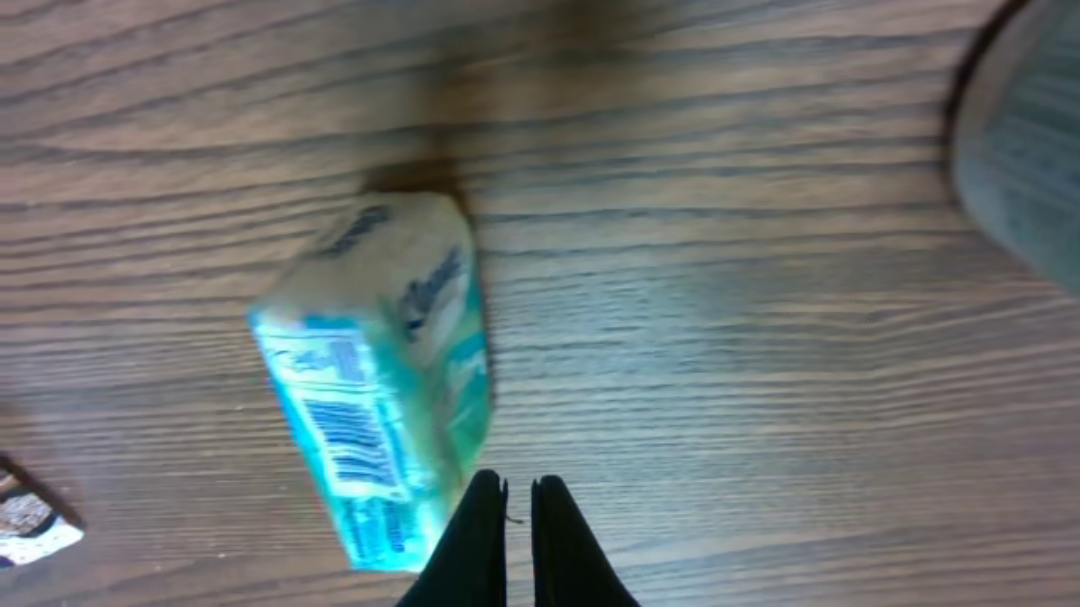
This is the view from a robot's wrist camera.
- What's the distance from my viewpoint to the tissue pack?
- about 3.9 inches
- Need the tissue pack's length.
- about 3.2 inches
